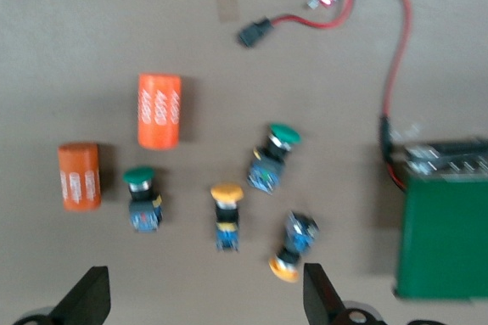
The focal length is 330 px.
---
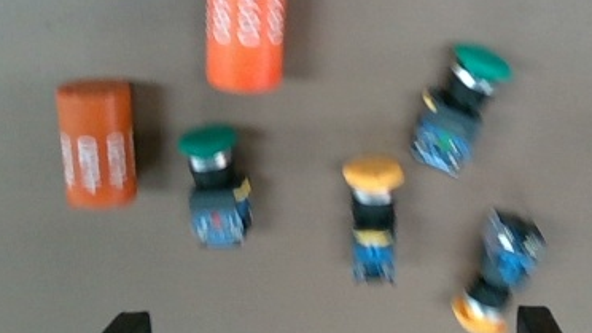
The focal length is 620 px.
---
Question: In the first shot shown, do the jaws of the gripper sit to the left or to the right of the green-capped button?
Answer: Right.

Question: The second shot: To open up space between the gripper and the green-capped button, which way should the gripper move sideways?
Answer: Right.

